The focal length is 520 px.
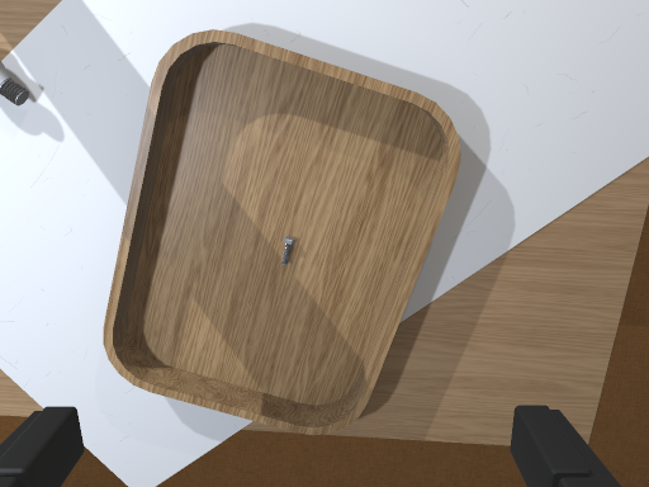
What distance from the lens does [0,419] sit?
1497 mm

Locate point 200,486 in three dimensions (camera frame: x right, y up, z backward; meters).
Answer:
(-0.370, -0.727, -1.553)

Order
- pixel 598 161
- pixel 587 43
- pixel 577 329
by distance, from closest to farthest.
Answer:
1. pixel 587 43
2. pixel 598 161
3. pixel 577 329

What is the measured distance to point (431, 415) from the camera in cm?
46.4

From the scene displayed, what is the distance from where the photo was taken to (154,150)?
1.224ft

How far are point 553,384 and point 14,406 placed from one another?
483mm

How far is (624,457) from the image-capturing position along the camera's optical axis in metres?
1.480

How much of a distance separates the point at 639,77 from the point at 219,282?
0.349 meters

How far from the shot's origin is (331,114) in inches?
15.02

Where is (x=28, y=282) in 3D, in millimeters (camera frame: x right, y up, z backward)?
(-247, -32, -433)

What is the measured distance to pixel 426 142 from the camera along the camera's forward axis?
1.266 ft

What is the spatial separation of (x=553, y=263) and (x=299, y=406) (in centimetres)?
24.4

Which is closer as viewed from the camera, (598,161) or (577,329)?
(598,161)

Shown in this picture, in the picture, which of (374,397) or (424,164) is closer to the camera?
(424,164)

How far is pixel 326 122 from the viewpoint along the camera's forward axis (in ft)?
1.257

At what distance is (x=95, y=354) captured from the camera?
1.486 ft

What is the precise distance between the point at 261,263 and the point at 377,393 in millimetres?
157
